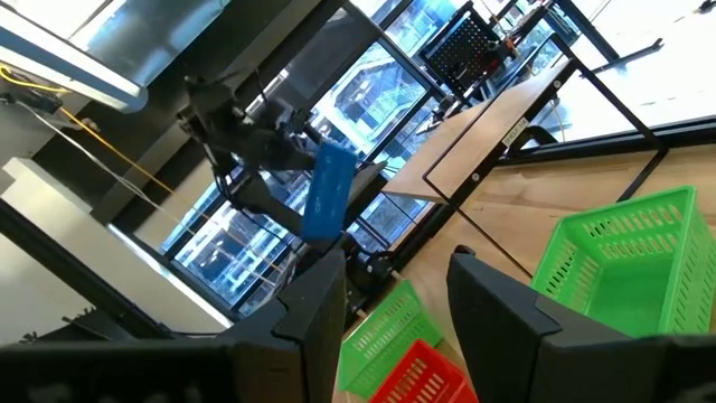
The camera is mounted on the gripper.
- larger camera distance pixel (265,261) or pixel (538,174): Pixel (265,261).
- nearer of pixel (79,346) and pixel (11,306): Pixel (79,346).
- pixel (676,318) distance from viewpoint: 214 millimeters.
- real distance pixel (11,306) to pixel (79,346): 3653 millimeters.
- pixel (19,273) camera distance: 2580 millimeters.
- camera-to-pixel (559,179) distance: 529 millimeters.
